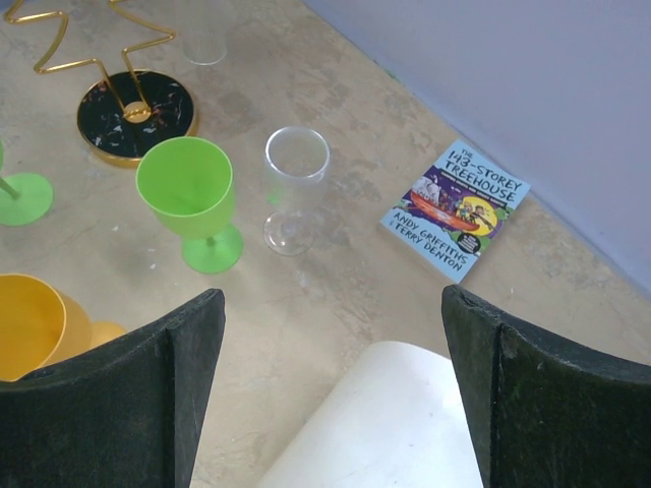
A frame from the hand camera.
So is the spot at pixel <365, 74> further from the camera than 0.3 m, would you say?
Yes
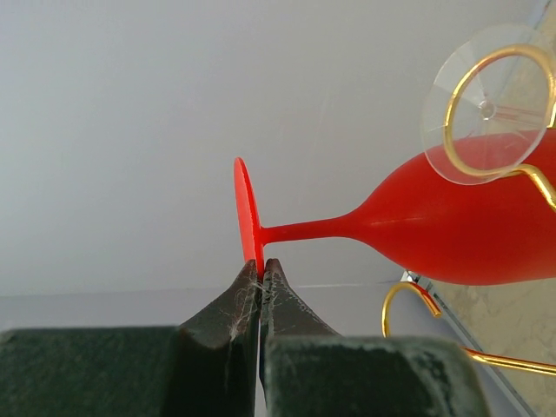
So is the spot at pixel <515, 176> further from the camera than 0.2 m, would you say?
No
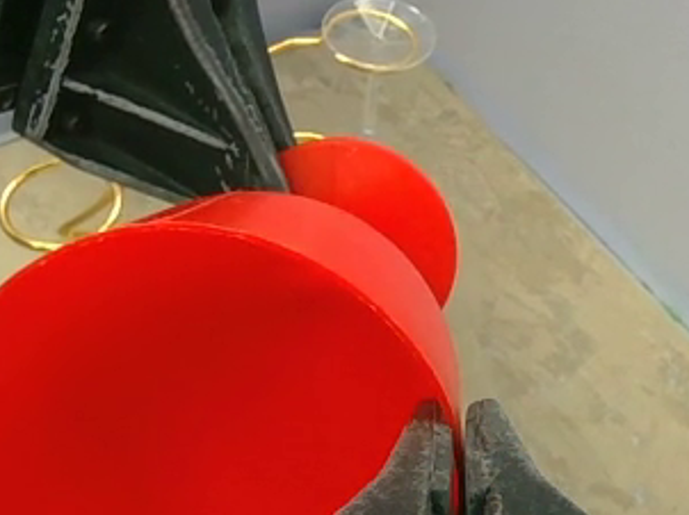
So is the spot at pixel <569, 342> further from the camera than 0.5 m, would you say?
Yes
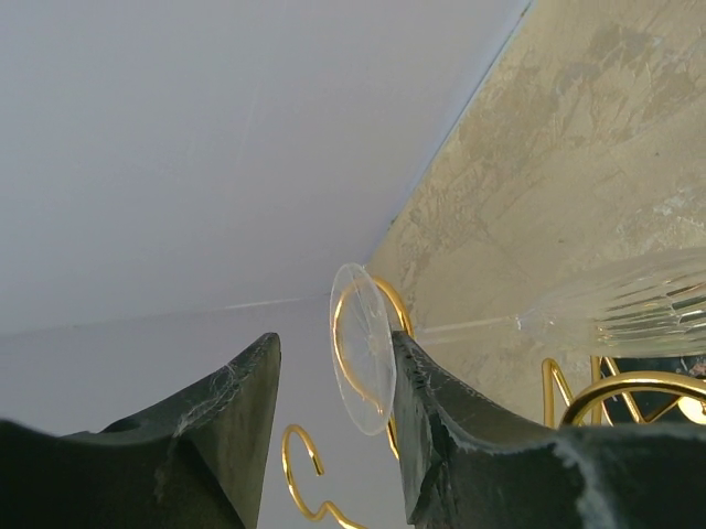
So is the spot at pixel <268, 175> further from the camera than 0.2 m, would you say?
Yes
